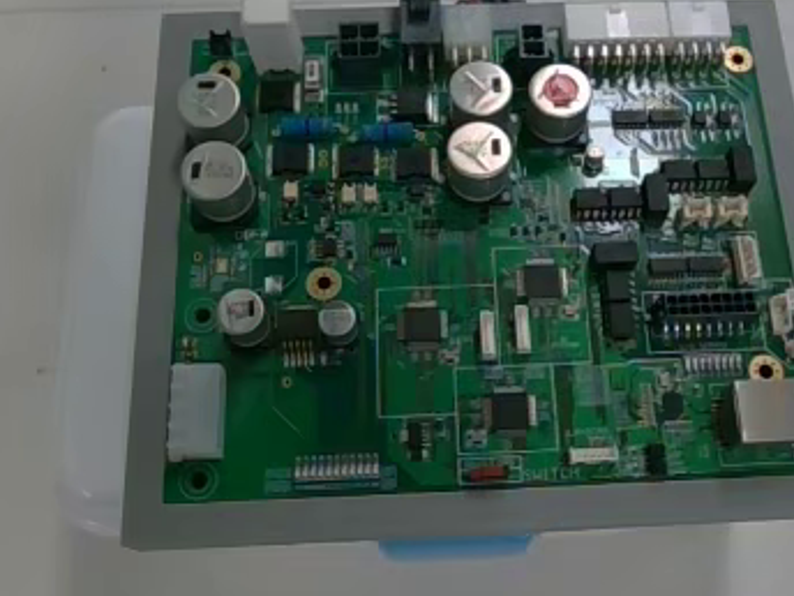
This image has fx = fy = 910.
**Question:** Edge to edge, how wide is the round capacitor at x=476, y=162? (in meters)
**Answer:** It's about 0.017 meters across.

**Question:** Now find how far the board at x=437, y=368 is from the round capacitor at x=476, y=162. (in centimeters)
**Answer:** Estimated: 5.6 centimeters.

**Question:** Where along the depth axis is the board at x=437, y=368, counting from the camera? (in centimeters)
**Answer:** Somewhere near 24.2 centimeters.

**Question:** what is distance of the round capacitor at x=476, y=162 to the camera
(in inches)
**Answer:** It's 9.6 inches away.

